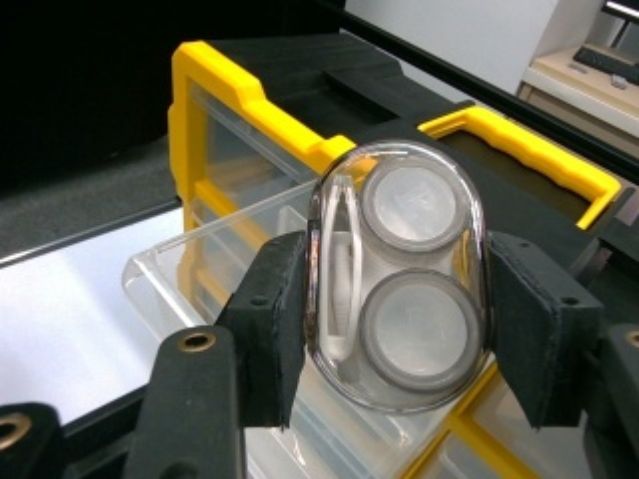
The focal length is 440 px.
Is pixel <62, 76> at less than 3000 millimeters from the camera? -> Yes.
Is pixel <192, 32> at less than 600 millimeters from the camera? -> No.
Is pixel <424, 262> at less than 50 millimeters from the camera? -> No.
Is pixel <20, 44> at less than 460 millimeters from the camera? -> No.
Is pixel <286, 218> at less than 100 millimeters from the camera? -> No.
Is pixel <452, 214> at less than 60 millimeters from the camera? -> No.
